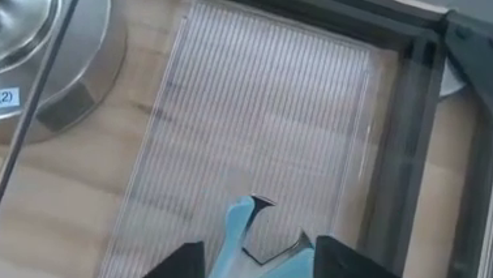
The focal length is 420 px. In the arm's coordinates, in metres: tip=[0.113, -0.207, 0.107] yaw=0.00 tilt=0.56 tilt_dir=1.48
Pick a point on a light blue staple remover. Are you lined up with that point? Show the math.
Light blue staple remover: pixel (254, 262)
Spot straight below the gripper: (229, 260)
Error right in the picture ≈ 0.013 m
Error up in the picture ≈ 0.000 m
Picture right, in the arm's axes = (cos(yaw), sin(yaw)) = (cos(0.00), sin(0.00)) = (1.000, 0.000)
Picture up, in the arm's axes = (-sin(yaw), cos(yaw)) = (0.000, 1.000)
Move = error right × picture right + error up × picture up = 0.013 × (1.000, 0.000) + 0.000 × (0.000, 1.000) = (0.013, 0.000) m
Goal = tip + move = (0.113, -0.207) + (0.013, 0.000) = (0.126, -0.207) m
Distance to move = √(0.013² + 0.000²) = 0.013 m
Lined up (within 0.02 m)? 0.013 < 0.02, so yes
